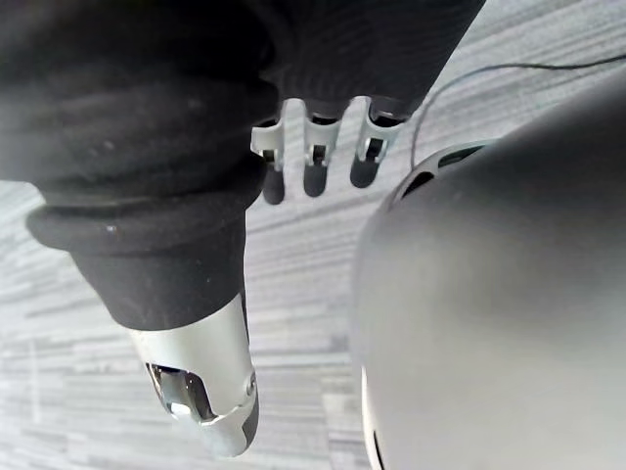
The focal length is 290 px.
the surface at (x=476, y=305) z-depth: 0.107 m.
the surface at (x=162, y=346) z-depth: 0.070 m.
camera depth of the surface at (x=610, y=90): 0.107 m.
